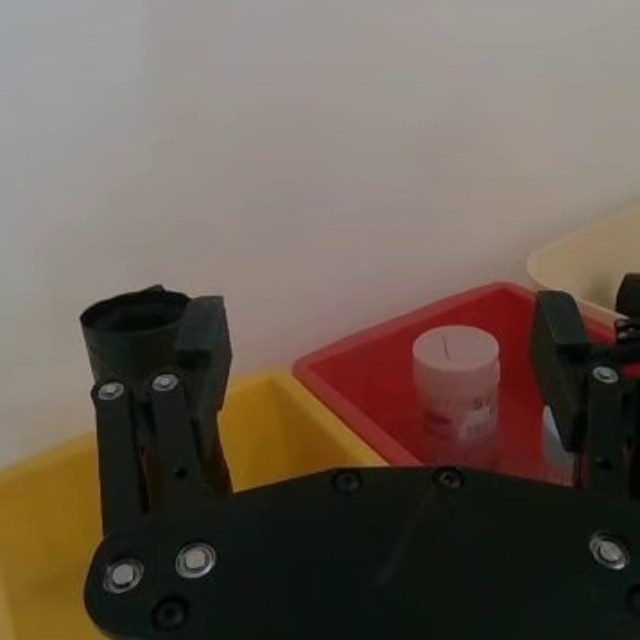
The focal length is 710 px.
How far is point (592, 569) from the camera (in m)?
0.104
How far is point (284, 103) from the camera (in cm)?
43.2
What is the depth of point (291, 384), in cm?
42.9
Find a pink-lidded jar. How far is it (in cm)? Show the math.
Pixel: (456, 355)
Edges: (418, 396), (497, 396)
Size in the image = 497 - 418 = 79 px
True size: about 4.7 cm
Distance from the camera = focal length * true size / size in the image = 710 * 4.7 / 79 = 42.2 cm
